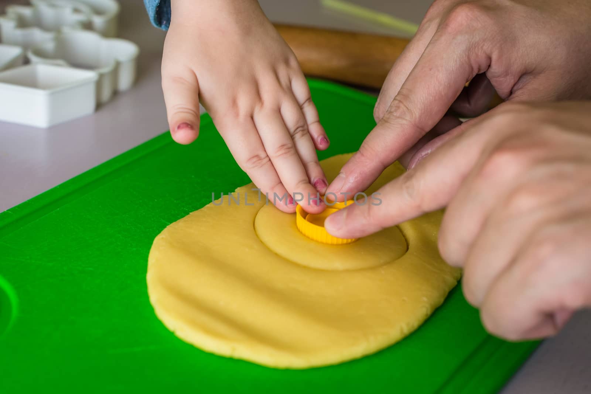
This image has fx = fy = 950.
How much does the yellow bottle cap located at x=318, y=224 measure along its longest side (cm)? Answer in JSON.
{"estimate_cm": 3}

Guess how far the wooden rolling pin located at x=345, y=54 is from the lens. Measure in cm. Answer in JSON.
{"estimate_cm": 58}

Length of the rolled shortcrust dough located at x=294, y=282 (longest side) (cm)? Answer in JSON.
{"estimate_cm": 13}

